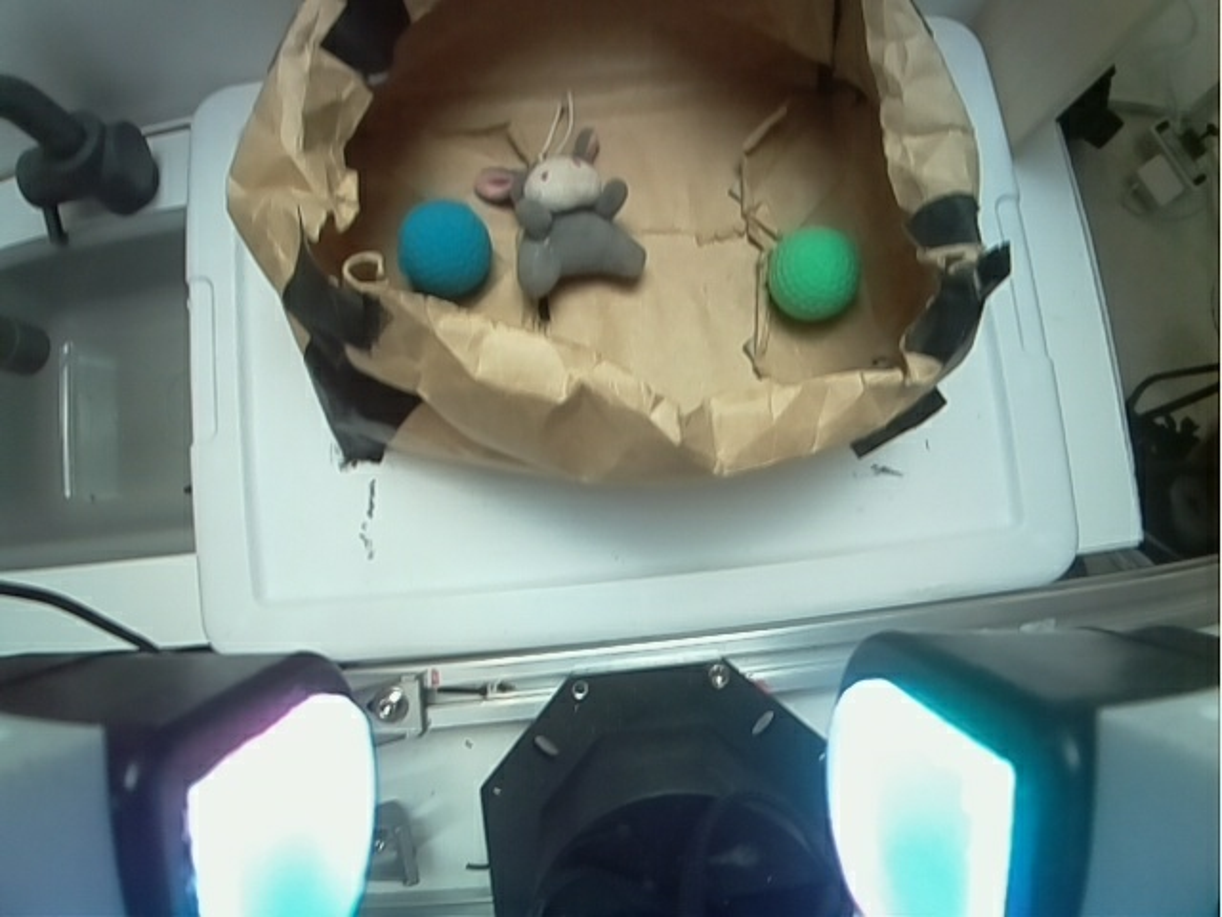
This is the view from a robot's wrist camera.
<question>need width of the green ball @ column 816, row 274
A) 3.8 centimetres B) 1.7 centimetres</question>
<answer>A) 3.8 centimetres</answer>
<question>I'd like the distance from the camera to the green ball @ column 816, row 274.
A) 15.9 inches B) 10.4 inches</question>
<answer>B) 10.4 inches</answer>
